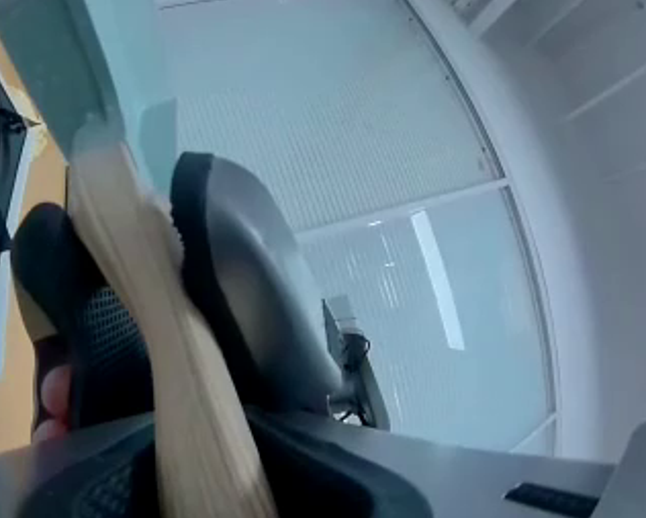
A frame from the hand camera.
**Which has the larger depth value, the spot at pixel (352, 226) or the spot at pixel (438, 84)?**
the spot at pixel (438, 84)

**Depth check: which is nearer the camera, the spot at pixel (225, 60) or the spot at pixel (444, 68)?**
the spot at pixel (225, 60)

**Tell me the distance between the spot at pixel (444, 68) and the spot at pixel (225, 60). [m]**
1.02 metres

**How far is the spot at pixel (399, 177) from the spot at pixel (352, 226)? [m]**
0.28 metres

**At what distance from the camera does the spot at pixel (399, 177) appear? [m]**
1.15 metres

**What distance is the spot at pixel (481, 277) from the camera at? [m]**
1.24 metres

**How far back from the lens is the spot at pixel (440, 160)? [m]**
1.25 metres

